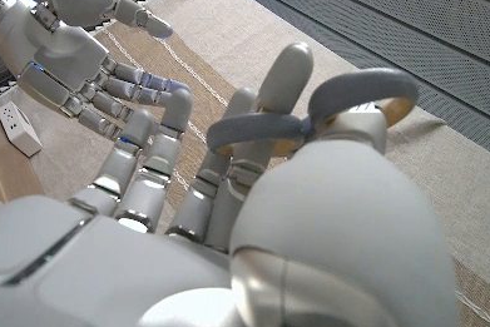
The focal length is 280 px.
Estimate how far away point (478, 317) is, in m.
0.471
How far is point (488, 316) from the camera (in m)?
0.470
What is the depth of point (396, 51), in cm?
138.8
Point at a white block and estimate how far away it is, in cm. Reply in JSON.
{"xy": [15, 122], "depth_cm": 74.2}
